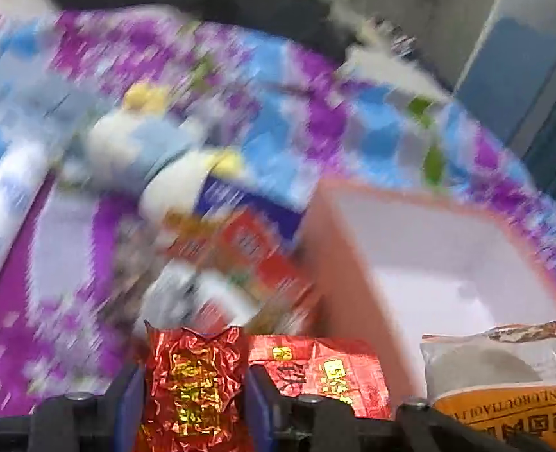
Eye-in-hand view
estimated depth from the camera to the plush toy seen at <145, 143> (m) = 0.49
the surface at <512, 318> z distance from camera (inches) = 23
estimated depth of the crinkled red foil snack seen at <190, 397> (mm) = 148
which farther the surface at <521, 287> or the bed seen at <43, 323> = surface at <521, 287>
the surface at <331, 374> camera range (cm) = 16
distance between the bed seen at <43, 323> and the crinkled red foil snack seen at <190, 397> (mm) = 290
